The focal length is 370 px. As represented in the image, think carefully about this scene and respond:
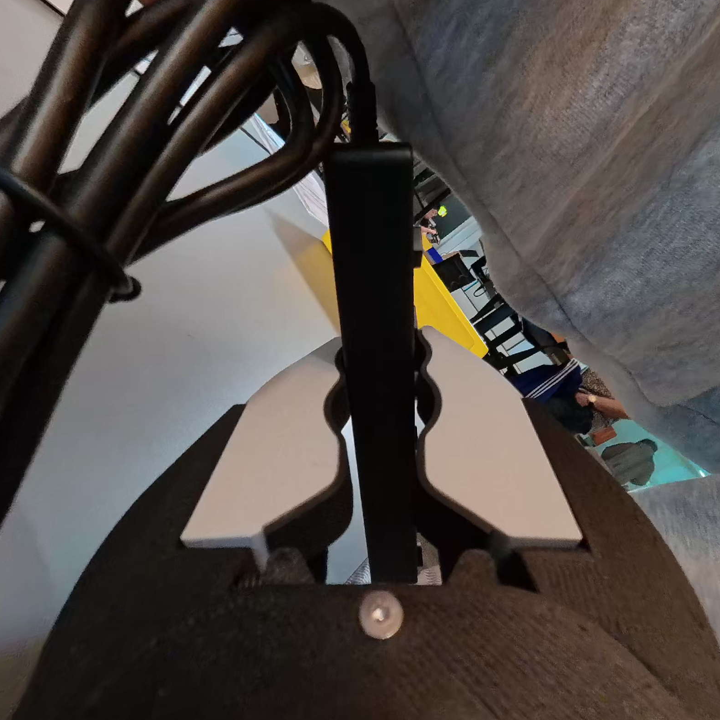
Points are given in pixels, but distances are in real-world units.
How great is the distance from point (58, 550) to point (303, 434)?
0.086 m

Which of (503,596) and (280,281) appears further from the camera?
(280,281)

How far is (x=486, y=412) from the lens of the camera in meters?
0.089

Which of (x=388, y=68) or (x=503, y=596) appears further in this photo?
(x=388, y=68)

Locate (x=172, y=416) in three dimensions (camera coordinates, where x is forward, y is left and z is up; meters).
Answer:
(0.169, 0.082, -0.025)

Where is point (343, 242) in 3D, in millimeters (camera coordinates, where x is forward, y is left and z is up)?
(90, 4, 28)

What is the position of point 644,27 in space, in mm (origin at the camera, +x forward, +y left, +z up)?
(85, -69, 80)

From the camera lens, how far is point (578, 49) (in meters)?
0.090

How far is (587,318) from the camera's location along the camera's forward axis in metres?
0.137

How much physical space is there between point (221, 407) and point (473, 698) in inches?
6.94

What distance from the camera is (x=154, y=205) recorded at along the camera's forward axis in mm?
66

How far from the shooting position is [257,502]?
0.071m

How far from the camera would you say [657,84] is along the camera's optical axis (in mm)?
91

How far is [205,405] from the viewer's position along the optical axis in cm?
18.8

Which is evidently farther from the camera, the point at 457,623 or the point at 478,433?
the point at 478,433

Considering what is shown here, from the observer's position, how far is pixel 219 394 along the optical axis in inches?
7.89

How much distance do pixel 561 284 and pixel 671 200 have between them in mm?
39

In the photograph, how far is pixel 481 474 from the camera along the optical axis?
0.073 metres

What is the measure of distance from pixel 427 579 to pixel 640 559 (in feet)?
0.573

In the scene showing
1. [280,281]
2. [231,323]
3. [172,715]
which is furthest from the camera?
[280,281]

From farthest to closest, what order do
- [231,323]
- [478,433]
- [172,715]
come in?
[231,323] > [478,433] > [172,715]

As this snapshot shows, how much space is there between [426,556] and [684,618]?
206mm

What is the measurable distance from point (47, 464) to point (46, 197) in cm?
10.0
